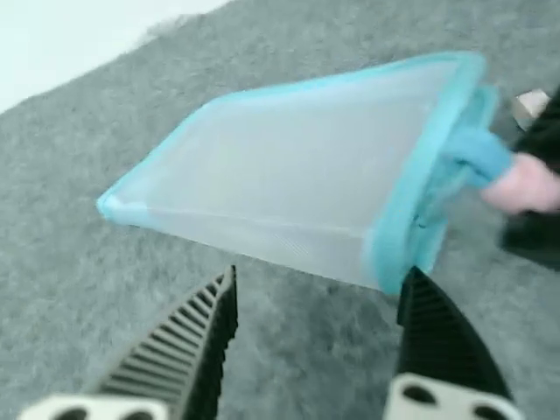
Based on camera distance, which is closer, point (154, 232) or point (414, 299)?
point (414, 299)

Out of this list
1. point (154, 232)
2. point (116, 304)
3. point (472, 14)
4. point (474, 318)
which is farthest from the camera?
point (472, 14)

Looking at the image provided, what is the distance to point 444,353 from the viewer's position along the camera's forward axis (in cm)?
8.5

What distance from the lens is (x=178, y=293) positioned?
24.0cm

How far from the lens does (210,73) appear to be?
362 mm

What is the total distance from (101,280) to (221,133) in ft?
0.416

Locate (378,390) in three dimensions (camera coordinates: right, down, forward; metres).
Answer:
(0.047, 0.084, 0.185)

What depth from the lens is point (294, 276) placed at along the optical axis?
0.746 ft

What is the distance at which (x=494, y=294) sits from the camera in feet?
0.644

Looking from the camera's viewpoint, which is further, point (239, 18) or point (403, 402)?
point (239, 18)

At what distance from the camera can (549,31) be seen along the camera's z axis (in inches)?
11.34

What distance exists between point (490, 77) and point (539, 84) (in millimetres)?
31

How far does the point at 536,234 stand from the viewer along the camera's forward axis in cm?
9.6

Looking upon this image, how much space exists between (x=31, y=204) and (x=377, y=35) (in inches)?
12.51

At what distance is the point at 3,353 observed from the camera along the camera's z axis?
247 millimetres

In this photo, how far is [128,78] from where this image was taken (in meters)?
0.389

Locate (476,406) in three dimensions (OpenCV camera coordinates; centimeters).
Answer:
(3.5, 3.5, 7.0)

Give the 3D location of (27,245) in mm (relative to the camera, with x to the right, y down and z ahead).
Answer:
(-187, 26, 295)

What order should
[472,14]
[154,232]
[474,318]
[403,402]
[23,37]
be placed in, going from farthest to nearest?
1. [23,37]
2. [472,14]
3. [154,232]
4. [474,318]
5. [403,402]

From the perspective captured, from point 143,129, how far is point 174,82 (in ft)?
0.197

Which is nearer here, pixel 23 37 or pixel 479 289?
pixel 479 289

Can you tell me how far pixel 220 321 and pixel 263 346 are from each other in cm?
11.4

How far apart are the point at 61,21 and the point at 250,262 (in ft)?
1.026
